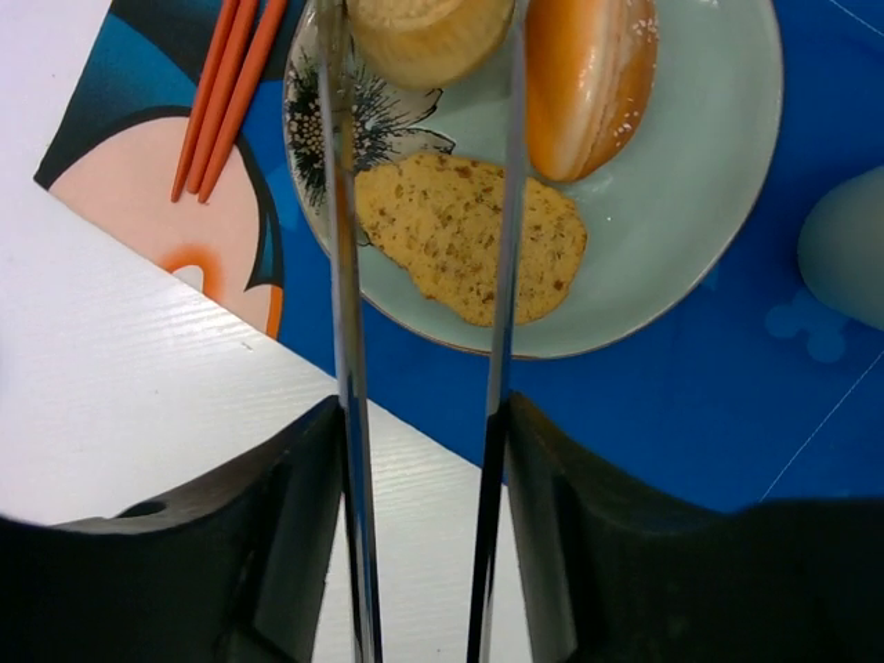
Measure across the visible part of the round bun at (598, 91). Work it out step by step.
Real span ≈ 4.4 cm
Edge pixels: (528, 91), (649, 91)
Apparent span = 649 - 528 = 121 px
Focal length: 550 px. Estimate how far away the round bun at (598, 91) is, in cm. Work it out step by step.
Distance from the camera = focal length * real span / apparent span = 550 * 4.4 / 121 = 20.0 cm
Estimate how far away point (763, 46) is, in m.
0.208
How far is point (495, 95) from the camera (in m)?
0.233
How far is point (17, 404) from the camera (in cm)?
29.5
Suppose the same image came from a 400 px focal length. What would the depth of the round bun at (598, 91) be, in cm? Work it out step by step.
Distance from the camera = focal length * real span / apparent span = 400 * 4.4 / 121 = 14.5 cm
